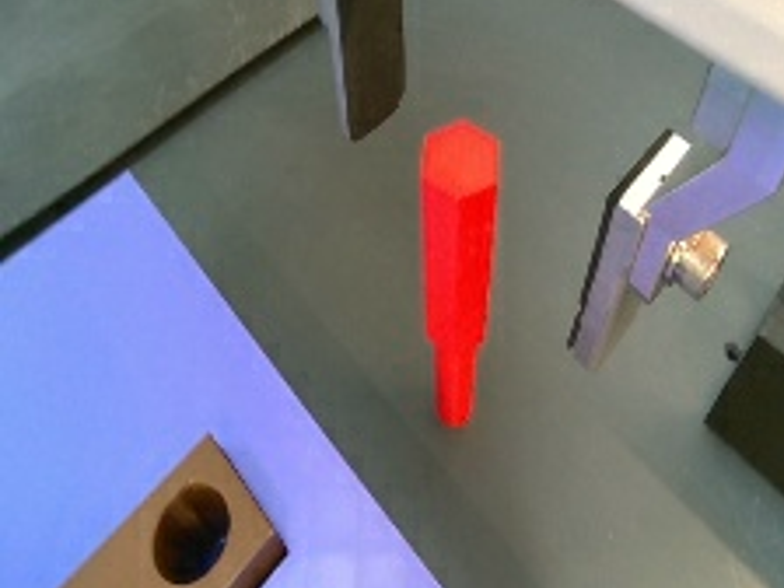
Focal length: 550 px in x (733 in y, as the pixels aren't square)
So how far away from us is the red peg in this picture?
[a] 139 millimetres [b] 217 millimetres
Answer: [a] 139 millimetres
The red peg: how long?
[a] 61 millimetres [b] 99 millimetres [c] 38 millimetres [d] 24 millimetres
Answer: [b] 99 millimetres
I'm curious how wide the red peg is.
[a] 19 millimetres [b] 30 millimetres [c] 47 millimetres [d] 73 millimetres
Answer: [a] 19 millimetres
